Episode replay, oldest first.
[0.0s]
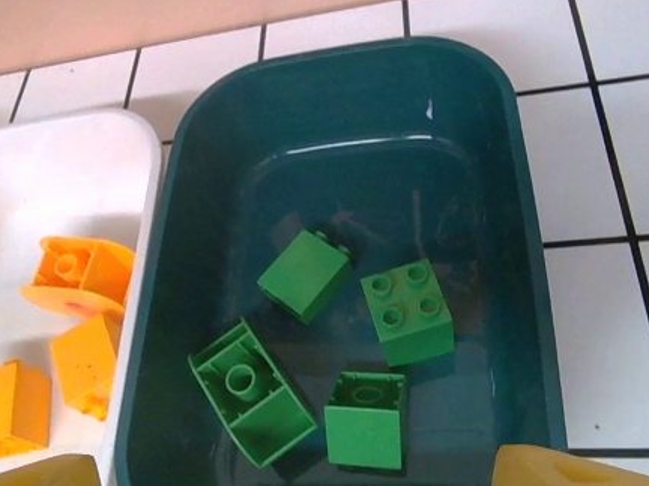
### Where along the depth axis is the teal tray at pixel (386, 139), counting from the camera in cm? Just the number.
34.3

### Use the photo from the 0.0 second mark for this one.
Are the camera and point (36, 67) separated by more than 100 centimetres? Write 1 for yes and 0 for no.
0

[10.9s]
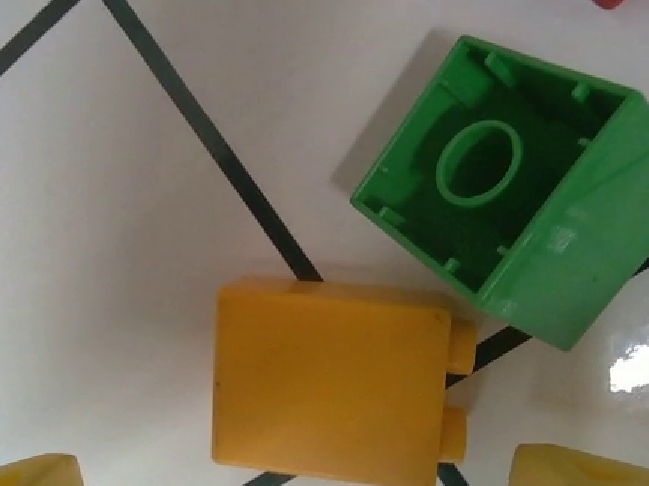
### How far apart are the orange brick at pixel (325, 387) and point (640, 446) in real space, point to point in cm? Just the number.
5.7

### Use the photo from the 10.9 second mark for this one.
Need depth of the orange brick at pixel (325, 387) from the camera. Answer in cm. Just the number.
9.8

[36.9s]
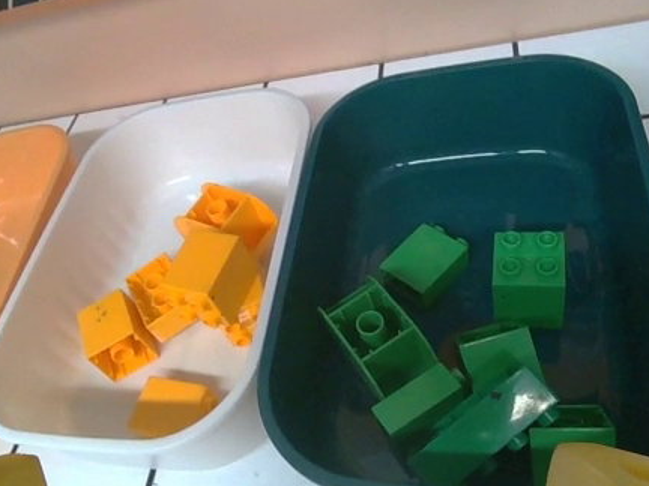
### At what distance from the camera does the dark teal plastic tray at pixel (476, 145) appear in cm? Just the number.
37.9

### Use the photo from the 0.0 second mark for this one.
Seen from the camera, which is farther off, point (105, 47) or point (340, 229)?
point (105, 47)

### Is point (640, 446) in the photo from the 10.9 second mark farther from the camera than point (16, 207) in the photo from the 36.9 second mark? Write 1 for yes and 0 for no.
0

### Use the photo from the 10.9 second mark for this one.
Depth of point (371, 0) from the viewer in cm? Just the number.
10.5

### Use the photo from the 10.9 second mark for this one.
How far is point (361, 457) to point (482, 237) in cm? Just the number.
4.1

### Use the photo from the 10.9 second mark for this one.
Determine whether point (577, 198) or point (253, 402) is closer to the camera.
point (577, 198)

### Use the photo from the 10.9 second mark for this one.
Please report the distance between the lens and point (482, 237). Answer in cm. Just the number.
9.3

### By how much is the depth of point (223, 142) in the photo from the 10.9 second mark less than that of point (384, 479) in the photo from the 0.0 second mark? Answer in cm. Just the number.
14.8

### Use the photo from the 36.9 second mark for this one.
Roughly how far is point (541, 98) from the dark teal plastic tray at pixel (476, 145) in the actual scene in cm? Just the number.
4.8

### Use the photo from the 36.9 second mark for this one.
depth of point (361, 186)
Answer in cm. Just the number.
38.6

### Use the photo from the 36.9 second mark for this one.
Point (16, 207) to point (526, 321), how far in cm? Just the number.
40.8

